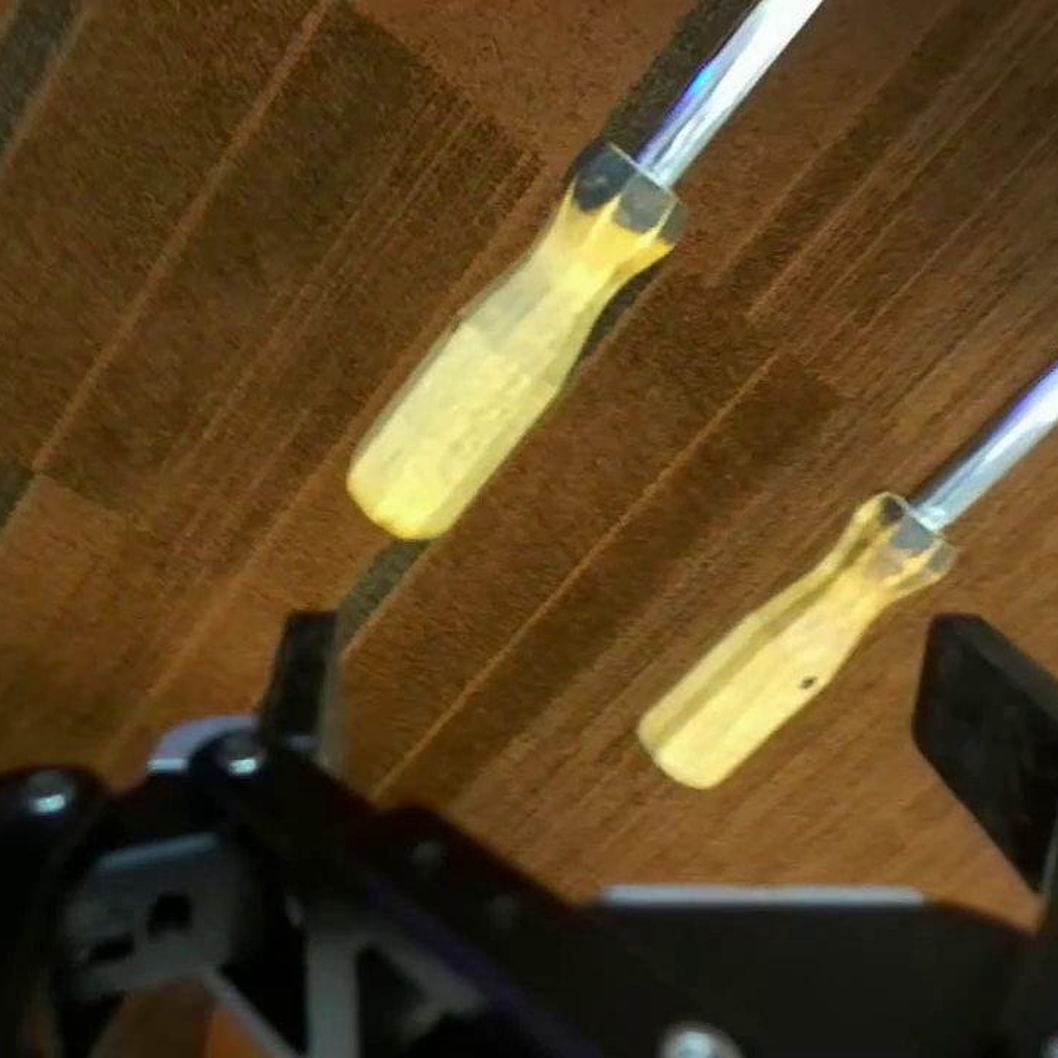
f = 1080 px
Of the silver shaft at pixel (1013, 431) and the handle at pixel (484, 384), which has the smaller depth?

the handle

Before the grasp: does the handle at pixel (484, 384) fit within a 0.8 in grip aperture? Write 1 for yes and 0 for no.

0

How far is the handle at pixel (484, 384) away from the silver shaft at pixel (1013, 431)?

19.8 cm

